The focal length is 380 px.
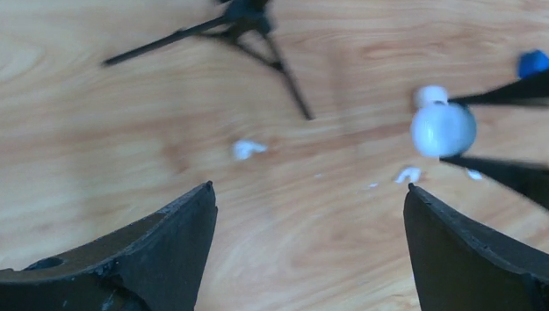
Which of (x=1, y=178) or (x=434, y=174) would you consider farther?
(x=434, y=174)

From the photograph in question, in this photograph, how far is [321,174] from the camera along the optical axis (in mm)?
385

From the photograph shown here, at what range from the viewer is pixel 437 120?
0.261 metres

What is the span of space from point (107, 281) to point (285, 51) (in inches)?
13.42

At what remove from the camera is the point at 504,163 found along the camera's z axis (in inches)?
9.49

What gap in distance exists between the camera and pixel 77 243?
0.295 meters

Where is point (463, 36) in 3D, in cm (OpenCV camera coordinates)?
(26.7, -16.9, 50.8)

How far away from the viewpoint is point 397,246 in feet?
1.358

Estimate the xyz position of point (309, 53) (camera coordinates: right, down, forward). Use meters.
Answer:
(0.038, -0.109, 0.398)

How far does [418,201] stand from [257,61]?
27.6cm

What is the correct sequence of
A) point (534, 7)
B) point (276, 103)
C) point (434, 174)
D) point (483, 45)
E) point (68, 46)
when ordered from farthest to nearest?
1. point (534, 7)
2. point (483, 45)
3. point (434, 174)
4. point (276, 103)
5. point (68, 46)

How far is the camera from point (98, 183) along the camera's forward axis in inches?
12.00

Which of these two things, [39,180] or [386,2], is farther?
[386,2]

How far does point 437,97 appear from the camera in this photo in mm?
437

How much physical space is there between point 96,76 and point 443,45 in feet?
1.364

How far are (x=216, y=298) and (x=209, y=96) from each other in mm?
175

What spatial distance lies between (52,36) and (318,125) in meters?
0.239

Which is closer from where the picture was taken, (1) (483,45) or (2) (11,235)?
(2) (11,235)

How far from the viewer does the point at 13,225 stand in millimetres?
281

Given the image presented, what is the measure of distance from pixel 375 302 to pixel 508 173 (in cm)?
21.6

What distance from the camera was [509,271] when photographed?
70 millimetres

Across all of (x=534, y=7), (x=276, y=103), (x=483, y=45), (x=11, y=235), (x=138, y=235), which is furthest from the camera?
(x=534, y=7)

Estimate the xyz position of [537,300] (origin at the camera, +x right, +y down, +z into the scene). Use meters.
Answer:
(0.044, 0.024, 0.060)
